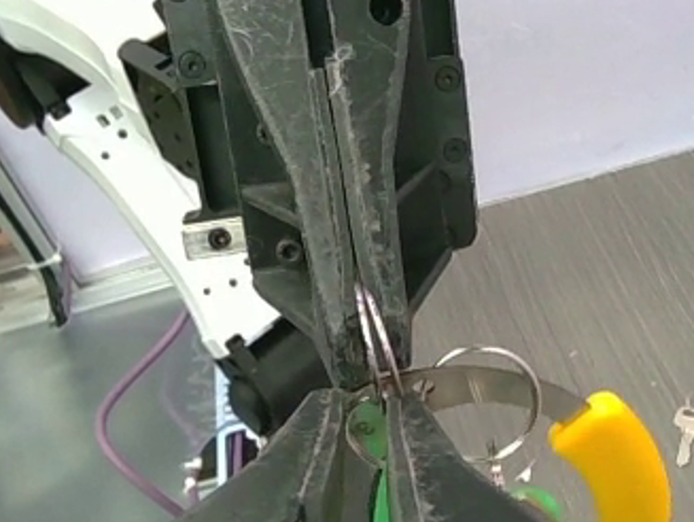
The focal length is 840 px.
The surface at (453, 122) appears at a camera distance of 21 centimeters.
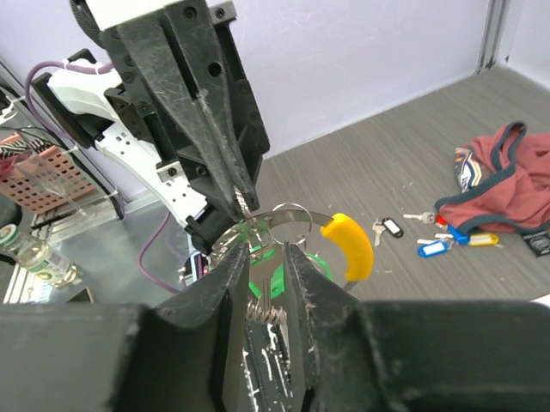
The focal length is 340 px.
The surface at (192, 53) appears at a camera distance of 18 centimeters.
